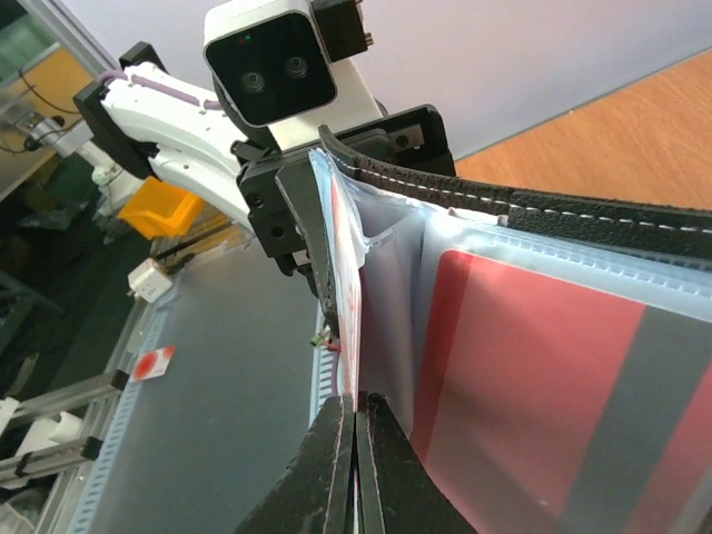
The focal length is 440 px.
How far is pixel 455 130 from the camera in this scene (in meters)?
0.72

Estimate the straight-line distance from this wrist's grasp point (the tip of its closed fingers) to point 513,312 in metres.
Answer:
0.04

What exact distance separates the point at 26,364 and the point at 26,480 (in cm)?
282.3

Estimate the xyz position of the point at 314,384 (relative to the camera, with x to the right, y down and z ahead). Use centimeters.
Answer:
(-4.7, 14.5, 52.8)

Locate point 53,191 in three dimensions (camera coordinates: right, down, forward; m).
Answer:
(-3.377, -0.813, 4.892)

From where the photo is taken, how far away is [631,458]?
0.10 m

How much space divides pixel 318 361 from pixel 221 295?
0.28 m

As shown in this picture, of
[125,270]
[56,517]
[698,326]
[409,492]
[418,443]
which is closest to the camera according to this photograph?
[409,492]

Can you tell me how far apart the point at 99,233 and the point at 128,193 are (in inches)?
128.50

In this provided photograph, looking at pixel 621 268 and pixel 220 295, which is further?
pixel 220 295

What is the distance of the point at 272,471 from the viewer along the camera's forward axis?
479mm

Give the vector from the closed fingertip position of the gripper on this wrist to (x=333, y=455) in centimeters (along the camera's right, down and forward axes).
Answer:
(-0.4, -0.4, -2.7)

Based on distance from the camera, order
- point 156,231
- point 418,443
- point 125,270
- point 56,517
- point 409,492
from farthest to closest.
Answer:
point 125,270 > point 156,231 > point 56,517 > point 418,443 > point 409,492

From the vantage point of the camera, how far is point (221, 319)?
0.71 metres

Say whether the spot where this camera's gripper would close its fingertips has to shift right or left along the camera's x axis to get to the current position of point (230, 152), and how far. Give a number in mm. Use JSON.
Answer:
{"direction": "left", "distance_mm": 97}

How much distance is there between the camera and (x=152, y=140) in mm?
425

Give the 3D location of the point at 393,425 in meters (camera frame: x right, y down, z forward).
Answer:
(0.007, 0.028, 0.077)

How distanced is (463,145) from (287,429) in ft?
1.72

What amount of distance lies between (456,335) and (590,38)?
0.69 m

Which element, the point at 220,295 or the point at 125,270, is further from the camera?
the point at 125,270

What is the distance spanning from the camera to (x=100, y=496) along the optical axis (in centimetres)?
58.6

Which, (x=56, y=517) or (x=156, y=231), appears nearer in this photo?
(x=56, y=517)

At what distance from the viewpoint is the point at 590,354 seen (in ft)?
0.30

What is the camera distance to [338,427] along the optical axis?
7.7 cm

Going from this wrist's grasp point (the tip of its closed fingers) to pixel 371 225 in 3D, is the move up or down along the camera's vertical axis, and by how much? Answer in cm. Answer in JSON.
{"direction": "up", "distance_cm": 4.3}

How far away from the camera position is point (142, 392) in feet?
2.26

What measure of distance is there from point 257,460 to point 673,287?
1.640 ft
